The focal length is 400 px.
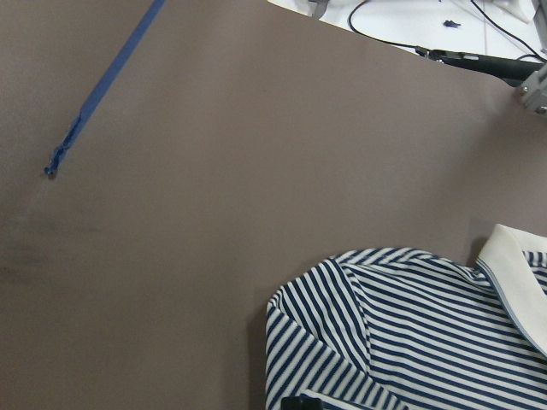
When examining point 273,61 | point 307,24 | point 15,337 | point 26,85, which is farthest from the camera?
point 307,24

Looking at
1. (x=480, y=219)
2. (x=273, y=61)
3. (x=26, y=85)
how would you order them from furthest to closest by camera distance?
(x=273, y=61), (x=480, y=219), (x=26, y=85)

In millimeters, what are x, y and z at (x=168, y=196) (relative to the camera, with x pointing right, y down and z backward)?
(-75, -8, -282)

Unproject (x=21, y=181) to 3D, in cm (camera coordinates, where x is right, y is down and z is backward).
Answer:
(-16.9, -1.7, -26.5)

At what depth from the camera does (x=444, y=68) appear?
0.407 metres

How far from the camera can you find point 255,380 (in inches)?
9.36

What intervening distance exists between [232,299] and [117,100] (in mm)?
181

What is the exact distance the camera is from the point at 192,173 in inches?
11.59

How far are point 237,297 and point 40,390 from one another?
0.389ft

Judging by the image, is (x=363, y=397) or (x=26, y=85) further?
(x=26, y=85)

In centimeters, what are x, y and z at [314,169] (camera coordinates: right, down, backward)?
(3.3, -3.0, -31.8)

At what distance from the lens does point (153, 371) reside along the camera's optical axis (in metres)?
0.229

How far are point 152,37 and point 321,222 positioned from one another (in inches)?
8.69

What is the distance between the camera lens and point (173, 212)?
277mm

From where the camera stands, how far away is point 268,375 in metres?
0.228

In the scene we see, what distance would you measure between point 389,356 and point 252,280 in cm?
10.0

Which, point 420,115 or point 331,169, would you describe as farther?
point 420,115

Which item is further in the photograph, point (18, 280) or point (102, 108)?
point (102, 108)

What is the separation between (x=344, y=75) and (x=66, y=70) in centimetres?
24.0

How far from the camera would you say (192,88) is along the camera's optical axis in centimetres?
33.1

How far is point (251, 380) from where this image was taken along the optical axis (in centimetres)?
23.7

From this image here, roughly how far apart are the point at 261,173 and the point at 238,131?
4.3 cm

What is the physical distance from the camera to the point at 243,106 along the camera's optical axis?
333 millimetres
